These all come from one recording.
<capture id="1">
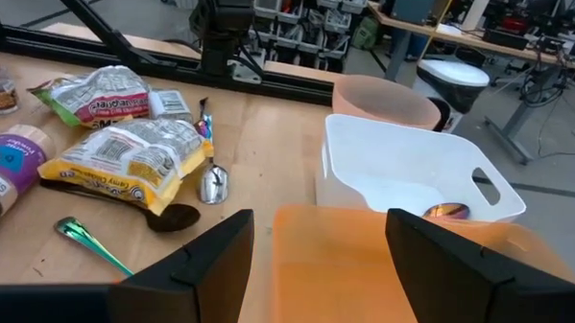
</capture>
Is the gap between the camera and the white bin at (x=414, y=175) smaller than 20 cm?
nope
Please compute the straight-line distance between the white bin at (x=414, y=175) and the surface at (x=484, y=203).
9.0 cm
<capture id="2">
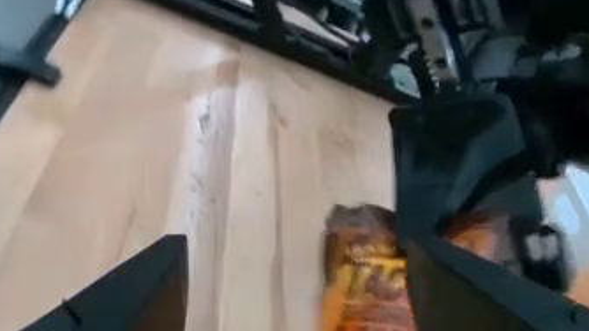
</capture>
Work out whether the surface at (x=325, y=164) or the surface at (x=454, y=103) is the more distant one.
the surface at (x=325, y=164)
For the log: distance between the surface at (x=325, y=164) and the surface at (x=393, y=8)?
31.3 cm
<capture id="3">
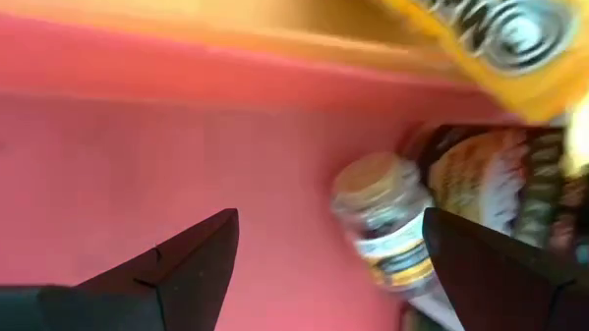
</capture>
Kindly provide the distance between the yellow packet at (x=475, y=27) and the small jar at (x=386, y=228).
7.9 cm
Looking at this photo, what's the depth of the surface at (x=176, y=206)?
12.7 cm
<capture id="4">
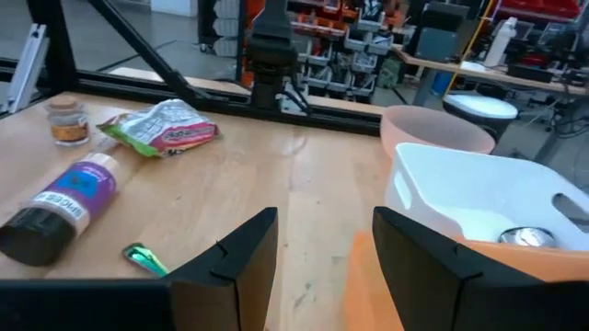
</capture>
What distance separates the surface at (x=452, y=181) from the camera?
37.2 cm
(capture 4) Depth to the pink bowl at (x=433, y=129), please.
52.6 cm
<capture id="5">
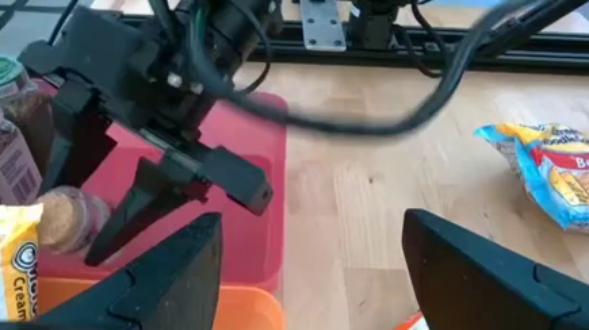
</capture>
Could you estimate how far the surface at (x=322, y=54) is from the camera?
53.0 cm
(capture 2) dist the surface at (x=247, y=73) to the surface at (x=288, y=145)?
12.7 cm
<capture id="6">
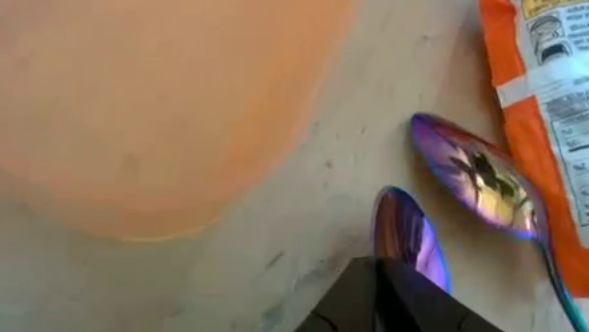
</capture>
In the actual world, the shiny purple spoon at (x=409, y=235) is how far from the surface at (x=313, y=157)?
3.6 cm
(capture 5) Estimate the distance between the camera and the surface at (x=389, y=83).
52.2 cm
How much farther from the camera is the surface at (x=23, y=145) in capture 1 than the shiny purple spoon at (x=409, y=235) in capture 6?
17.7 cm
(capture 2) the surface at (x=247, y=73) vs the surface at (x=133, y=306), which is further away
the surface at (x=247, y=73)
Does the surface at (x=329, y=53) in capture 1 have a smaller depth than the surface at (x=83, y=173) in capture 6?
nope
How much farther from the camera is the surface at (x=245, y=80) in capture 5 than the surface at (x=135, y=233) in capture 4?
22.1 cm
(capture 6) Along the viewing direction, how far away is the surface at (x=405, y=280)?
8.6 cm
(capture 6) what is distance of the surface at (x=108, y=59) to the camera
11.8 cm
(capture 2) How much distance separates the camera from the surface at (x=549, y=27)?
31.5 cm
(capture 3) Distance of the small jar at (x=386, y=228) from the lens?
12.4 cm
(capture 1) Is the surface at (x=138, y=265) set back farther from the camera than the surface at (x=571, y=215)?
nope
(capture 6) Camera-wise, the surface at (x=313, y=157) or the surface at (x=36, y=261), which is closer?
the surface at (x=36, y=261)
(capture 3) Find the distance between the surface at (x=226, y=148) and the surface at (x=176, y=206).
3.0 cm
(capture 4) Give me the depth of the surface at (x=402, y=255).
8.3 cm
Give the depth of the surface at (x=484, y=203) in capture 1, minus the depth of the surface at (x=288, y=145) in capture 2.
-21.4 cm
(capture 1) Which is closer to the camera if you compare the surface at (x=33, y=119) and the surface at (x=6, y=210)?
the surface at (x=6, y=210)
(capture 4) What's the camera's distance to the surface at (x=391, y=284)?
9.0 cm
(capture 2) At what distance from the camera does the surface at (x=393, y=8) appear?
27.1 cm
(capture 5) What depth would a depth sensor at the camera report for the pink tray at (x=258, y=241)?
35.2 cm
